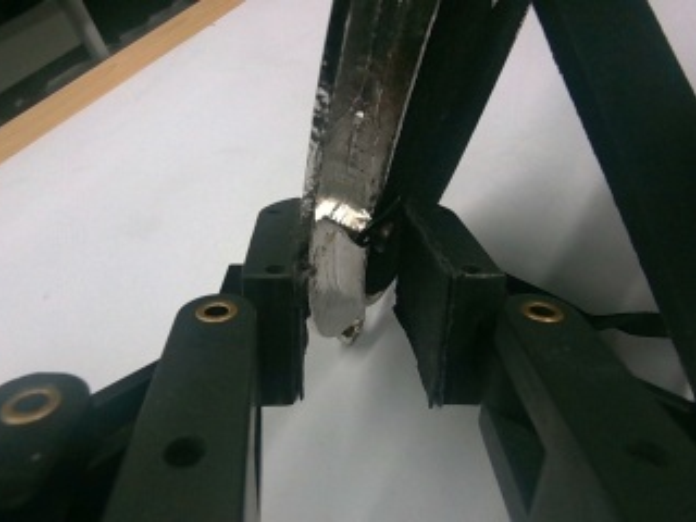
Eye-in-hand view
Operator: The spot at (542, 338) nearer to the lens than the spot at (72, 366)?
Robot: Yep.
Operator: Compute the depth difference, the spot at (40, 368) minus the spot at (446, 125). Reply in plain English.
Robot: Close to 81 millimeters.
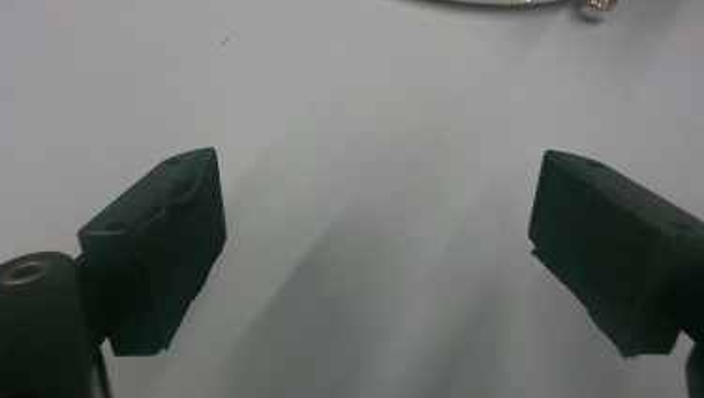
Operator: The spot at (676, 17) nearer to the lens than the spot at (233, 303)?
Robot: Nope.
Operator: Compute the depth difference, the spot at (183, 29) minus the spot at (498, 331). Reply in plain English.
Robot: Close to 69 millimeters.
